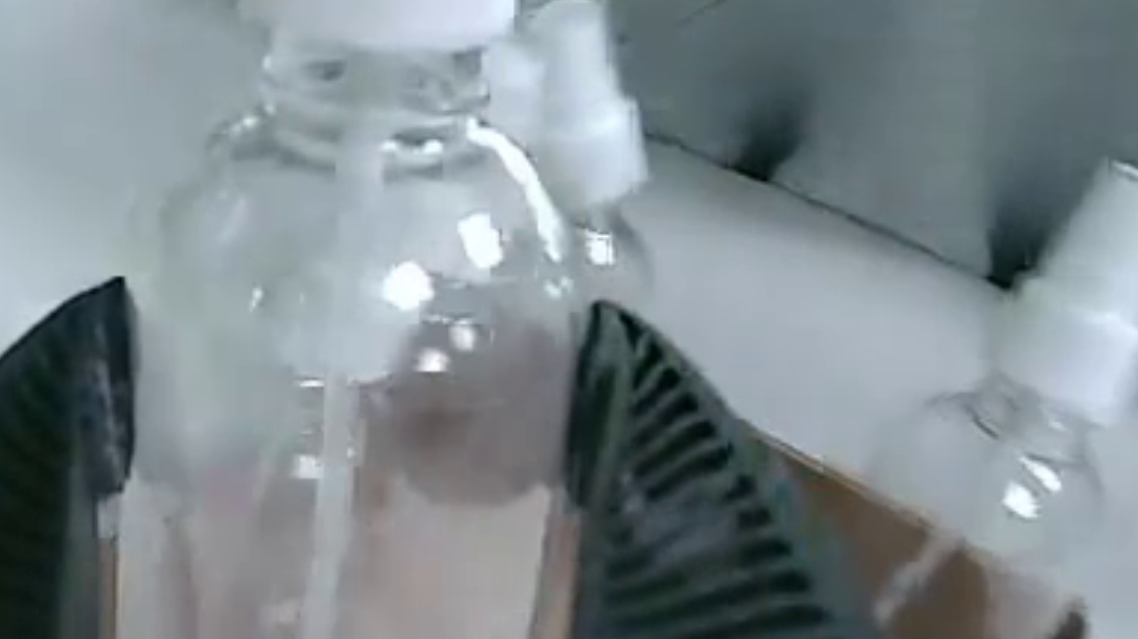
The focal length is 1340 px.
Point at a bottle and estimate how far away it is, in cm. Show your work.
Position in the image: (996, 468)
Edges: (963, 545), (1124, 168)
Span in pixels = √((1124 - 963)² + (545 - 168)²) = 410 px
Actual span ≈ 7.6 cm
Distance = focal length · actual span / span in pixels = 1340 · 7.6 / 410 = 24.8 cm
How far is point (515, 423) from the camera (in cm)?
12.4
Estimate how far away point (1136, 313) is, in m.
0.229
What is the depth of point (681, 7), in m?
0.462
